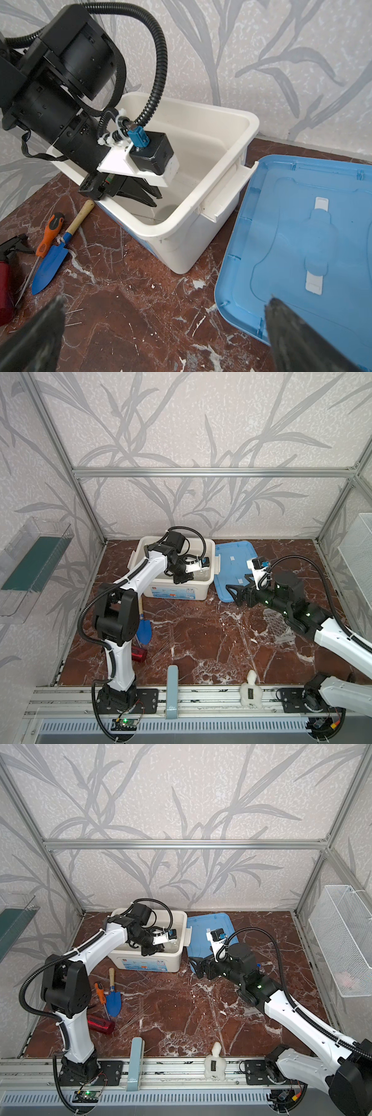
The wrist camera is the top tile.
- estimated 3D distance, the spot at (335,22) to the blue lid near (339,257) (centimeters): 36
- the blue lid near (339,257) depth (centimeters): 34
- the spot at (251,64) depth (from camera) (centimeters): 50
